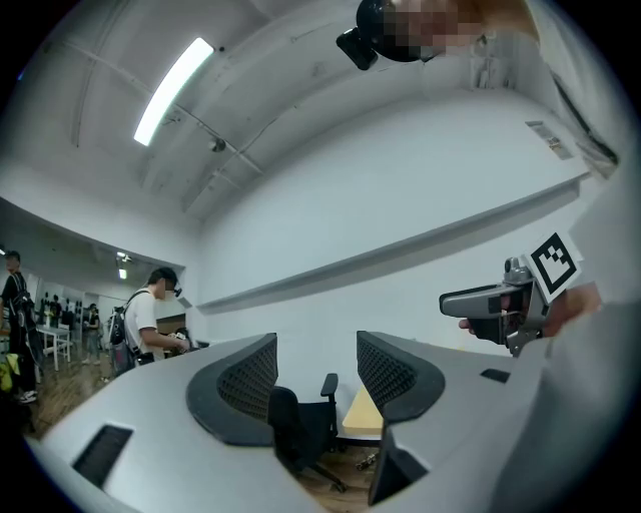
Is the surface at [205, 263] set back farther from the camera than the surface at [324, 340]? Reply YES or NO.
YES

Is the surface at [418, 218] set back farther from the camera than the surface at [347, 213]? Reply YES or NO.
NO

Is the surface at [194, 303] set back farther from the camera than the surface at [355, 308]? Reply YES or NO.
YES

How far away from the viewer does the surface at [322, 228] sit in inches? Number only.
48.2

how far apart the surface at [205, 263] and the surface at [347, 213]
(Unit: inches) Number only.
94.9

